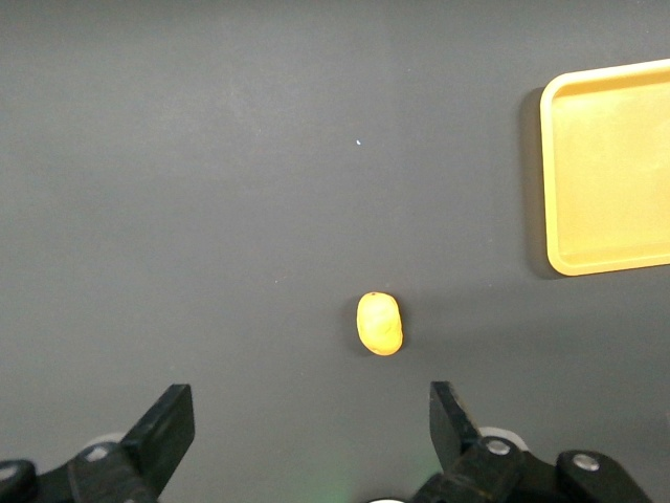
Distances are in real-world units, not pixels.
How far are the spot at (465, 325) and the spot at (342, 66) from each other? Reply in plain English.
They're about 0.401 m apart.
depth from camera for the spot at (217, 446)
Reply in plain English.
Looks like 0.646 m.
Quick one: depth of the spot at (497, 400)? Reply in plain English.
That's 0.622 m.
Does the spot at (465, 325) lie beyond 0.5 m of the camera? Return a boolean.
True
From this vantage point, how far off is the spot at (557, 230)? Reply in plain English.
The camera is 0.563 m from the spot at (557, 230).
Q: distance between the spot at (496, 181) and the spot at (497, 400)? Reply in plain English.
I get 0.333 m.
In this picture, how far from the camera is the spot at (496, 181)? Reply in plain English.
It's about 0.557 m away.
What's the distance from my viewpoint to the spot at (478, 245)? Reply in plain English.
0.576 m from the camera.
